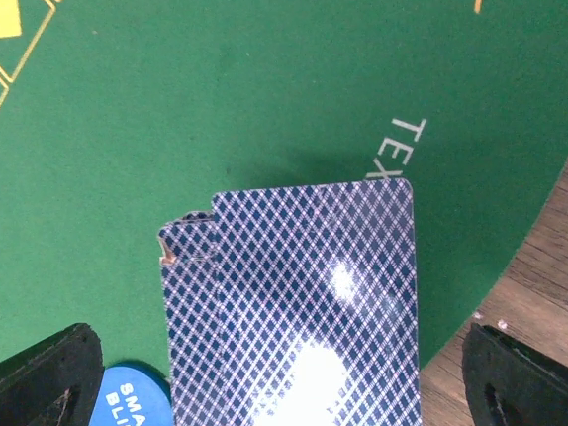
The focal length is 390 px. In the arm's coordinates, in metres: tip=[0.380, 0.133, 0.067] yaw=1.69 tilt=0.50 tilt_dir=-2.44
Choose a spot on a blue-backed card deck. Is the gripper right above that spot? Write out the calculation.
Blue-backed card deck: at (290, 283)
Going straight down, the gripper lands at: (297, 329)
Error right in the picture ≈ -0.001 m
Error up in the picture ≈ 0.013 m
Picture right, in the arm's axes = (cos(yaw), sin(yaw)) = (cos(1.69), sin(1.69)) = (-0.119, 0.993)
Picture up, in the arm's axes = (-sin(yaw), cos(yaw)) = (-0.993, -0.119)
Move = error right × picture right + error up × picture up = -0.001 × (-0.119, 0.993) + 0.013 × (-0.993, -0.119) = (-0.013, -0.003) m
Goal = tip + move = (0.380, 0.133) + (-0.013, -0.003) = (0.367, 0.130) m
Distance to move = √((-0.013)² + (-0.003)²) = 0.013 m
Lined up (within 0.02 m)? 0.013 < 0.02, so yes
